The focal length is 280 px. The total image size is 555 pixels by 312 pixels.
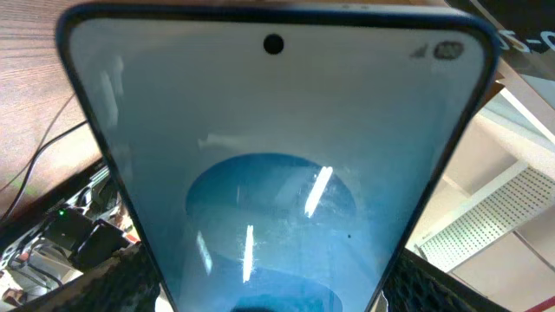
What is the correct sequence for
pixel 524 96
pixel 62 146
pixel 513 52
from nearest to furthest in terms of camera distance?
1. pixel 62 146
2. pixel 513 52
3. pixel 524 96

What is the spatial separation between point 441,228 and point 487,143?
81.8cm

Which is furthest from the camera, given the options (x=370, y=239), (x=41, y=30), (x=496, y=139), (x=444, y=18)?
(x=496, y=139)

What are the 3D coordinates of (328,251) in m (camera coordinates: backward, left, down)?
(-0.083, -0.015, 0.028)

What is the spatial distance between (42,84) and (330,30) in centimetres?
36.7

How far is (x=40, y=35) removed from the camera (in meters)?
0.26

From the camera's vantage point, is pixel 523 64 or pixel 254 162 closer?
pixel 254 162

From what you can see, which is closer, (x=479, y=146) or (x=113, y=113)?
(x=113, y=113)

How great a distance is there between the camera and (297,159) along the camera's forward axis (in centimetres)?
6.6

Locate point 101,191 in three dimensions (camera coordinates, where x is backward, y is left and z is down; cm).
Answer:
(-63.9, 40.3, 7.9)

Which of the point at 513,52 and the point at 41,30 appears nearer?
the point at 41,30

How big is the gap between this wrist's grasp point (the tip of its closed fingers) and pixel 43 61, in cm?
32.7

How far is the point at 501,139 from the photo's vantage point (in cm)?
210.4

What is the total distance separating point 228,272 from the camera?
0.09 meters

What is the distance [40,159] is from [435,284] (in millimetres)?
496

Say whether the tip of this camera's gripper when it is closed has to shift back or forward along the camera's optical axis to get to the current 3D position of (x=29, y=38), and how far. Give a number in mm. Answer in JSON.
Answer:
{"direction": "forward", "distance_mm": 153}

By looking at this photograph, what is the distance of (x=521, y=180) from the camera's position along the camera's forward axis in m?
2.11

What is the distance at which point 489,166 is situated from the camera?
7.500 ft

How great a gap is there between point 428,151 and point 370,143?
0.043 feet

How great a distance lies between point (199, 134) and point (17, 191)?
0.48 meters

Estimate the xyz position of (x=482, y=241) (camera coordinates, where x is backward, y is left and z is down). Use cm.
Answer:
(-217.4, -159.7, 66.2)

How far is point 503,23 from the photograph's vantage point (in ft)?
2.22

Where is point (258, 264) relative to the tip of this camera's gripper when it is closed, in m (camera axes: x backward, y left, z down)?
(0.008, 0.005, 0.000)

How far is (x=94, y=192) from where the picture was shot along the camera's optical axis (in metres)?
0.61

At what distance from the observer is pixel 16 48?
0.797 ft

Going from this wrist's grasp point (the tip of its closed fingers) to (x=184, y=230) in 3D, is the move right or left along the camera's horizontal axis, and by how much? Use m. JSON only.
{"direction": "left", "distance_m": 0.026}

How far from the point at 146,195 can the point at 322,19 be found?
59 millimetres
